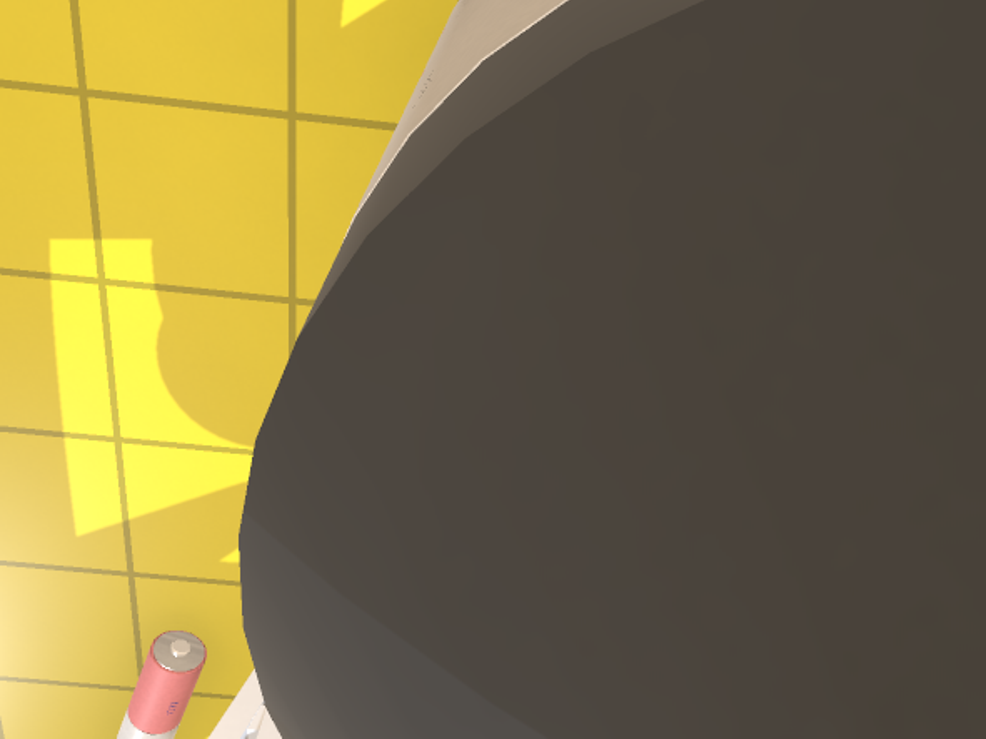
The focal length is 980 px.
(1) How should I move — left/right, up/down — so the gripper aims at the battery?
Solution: 2.3 in left, then 1.9 in down
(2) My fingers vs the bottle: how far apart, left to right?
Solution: 0.7 in right
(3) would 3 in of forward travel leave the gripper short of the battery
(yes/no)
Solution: no
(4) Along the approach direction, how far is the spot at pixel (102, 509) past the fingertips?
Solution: 1.9 in
